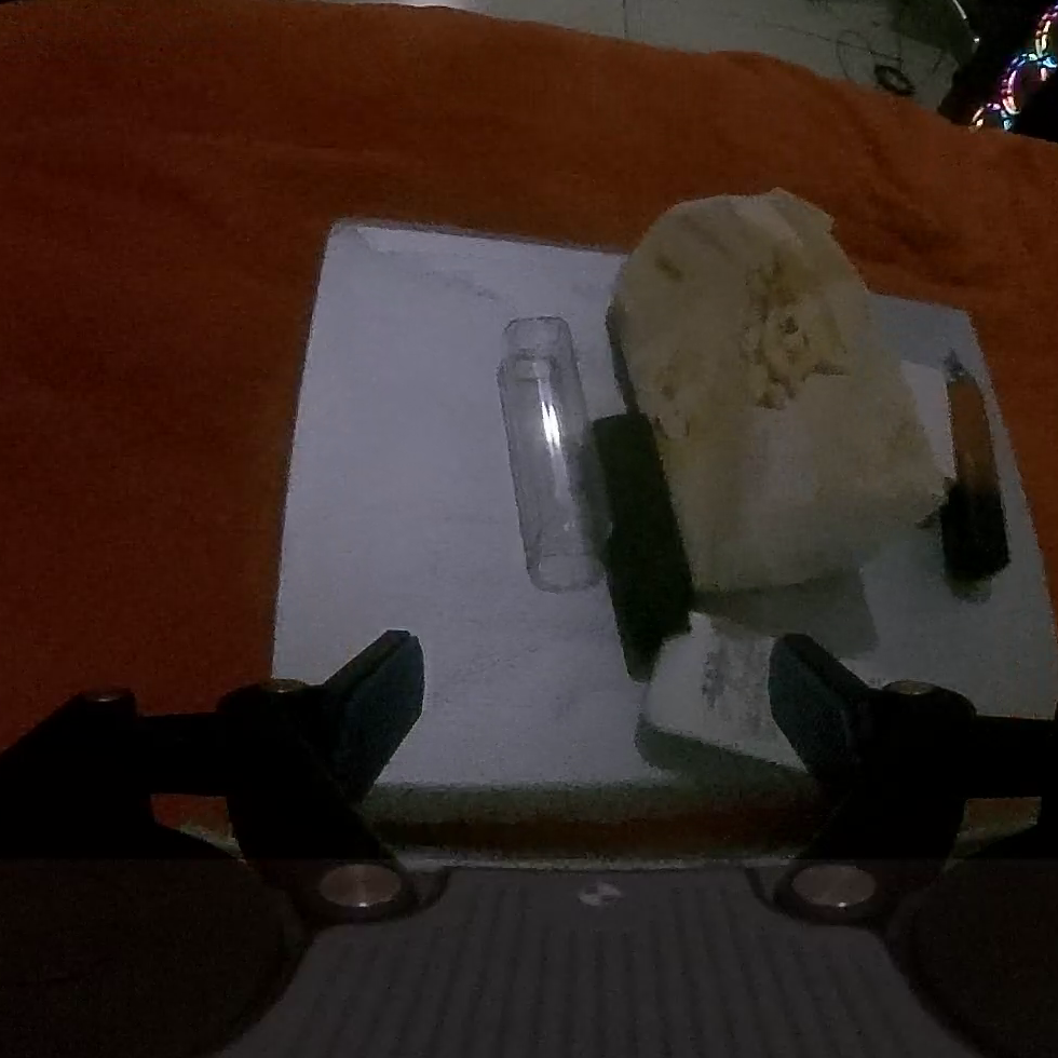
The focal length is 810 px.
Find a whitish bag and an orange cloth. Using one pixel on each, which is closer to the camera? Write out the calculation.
Whitish bag: pixel (770, 390), depth ≈ 27.7 cm
Orange cloth: pixel (32, 239), depth ≈ 34.8 cm
Comparison: 27.7 < 34.8
Closer: whitish bag
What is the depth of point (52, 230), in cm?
35.4
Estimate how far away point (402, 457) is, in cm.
31.5
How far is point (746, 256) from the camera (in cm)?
29.5
